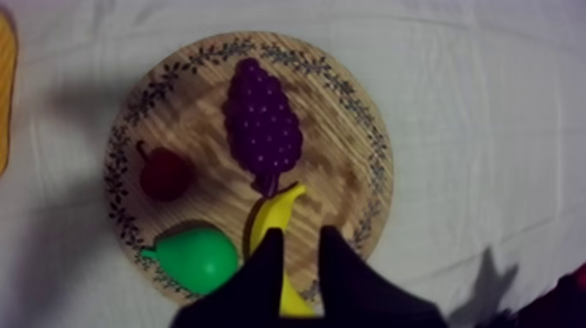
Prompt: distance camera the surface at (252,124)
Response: It's about 12.3 inches away.

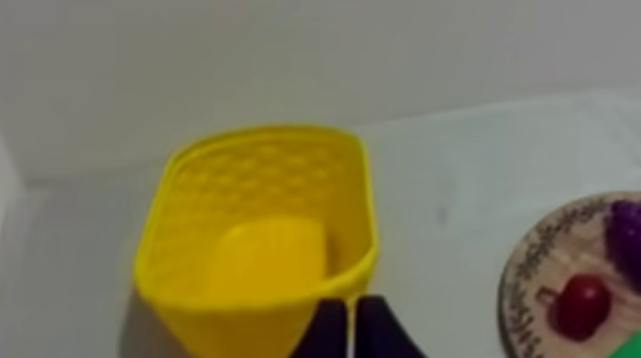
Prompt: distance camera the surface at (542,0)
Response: It's about 28.1 inches away.

